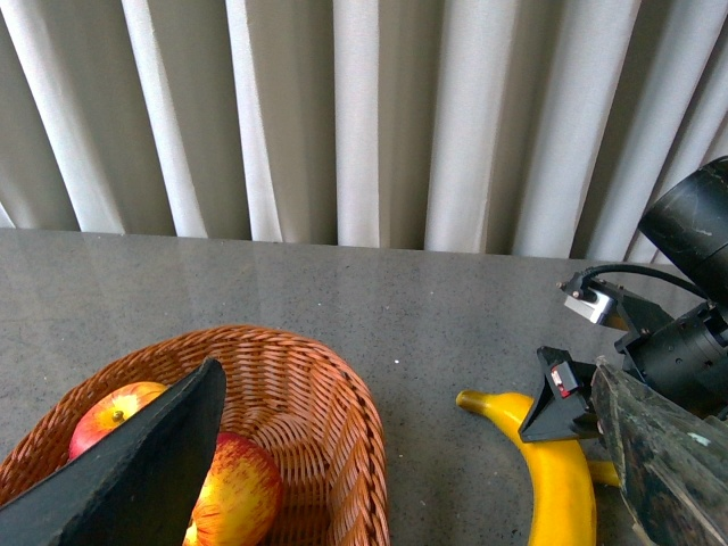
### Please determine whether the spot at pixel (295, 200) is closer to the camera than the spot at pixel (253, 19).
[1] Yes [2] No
[2] No

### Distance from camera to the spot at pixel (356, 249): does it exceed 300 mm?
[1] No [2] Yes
[2] Yes

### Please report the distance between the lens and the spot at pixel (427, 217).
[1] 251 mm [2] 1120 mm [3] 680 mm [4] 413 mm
[3] 680 mm

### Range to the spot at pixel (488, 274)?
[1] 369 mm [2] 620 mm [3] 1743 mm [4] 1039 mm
[2] 620 mm

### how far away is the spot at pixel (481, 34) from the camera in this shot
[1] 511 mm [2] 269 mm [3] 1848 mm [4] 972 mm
[1] 511 mm

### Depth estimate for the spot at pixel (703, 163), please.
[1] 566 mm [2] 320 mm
[1] 566 mm

